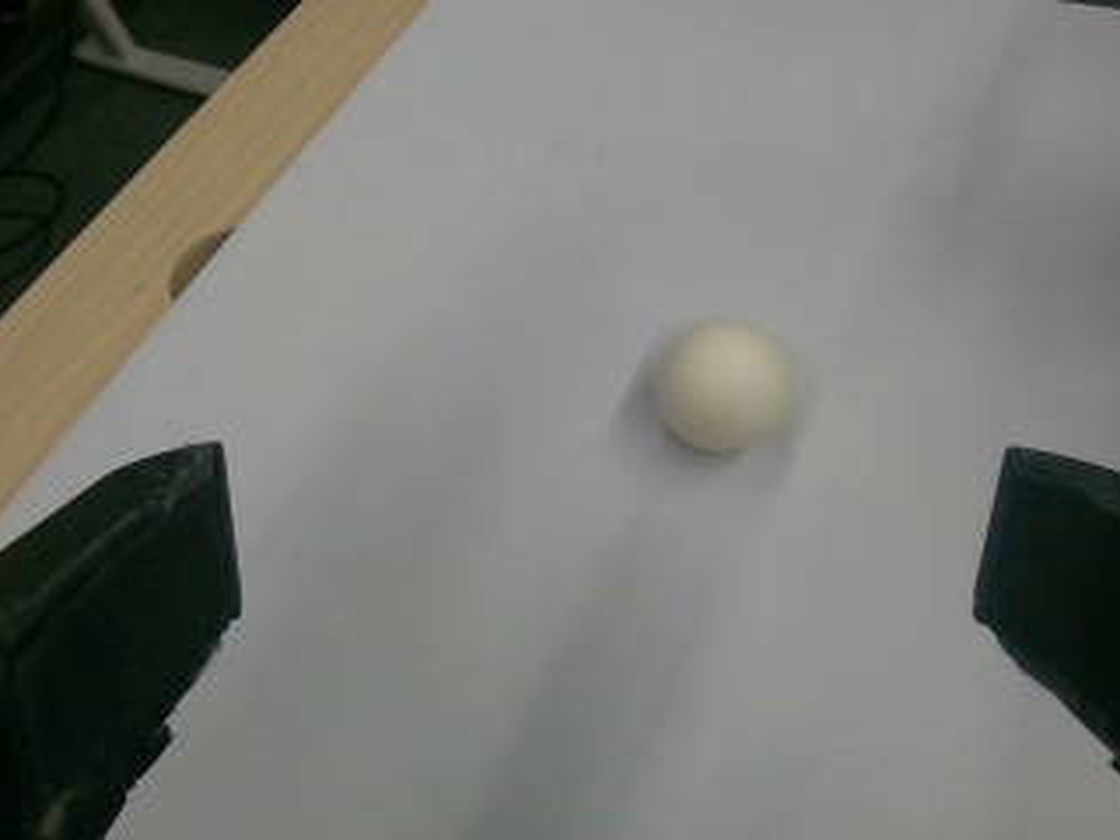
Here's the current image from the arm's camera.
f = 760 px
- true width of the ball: 4 centimeters
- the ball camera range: 22 centimeters
